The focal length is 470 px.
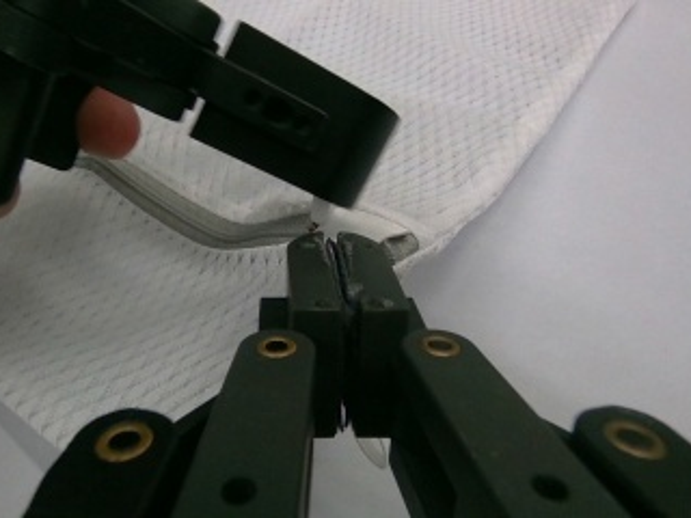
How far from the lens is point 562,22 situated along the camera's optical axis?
0.278 meters

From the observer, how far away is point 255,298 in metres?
0.155

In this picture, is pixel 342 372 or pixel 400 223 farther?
pixel 400 223

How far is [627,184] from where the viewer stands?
0.659 ft

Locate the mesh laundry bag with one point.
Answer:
[441, 180]

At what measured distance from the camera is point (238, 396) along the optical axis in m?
0.061

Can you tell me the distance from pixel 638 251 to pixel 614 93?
10.0 cm

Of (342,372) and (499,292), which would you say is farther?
(499,292)

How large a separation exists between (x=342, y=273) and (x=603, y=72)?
22.5 centimetres

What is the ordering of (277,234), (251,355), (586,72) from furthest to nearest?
(586,72) > (277,234) > (251,355)

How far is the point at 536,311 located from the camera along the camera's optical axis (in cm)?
16.3

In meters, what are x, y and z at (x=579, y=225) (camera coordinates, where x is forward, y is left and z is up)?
(0.187, -0.089, 0.013)

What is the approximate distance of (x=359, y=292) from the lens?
8.4 centimetres

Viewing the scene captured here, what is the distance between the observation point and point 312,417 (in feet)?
0.201

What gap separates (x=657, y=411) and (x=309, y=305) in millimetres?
121

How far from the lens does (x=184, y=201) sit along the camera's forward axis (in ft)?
0.586

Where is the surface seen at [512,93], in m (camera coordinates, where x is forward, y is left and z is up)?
(0.235, -0.081, 0.080)

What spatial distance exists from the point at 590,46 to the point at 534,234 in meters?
0.143
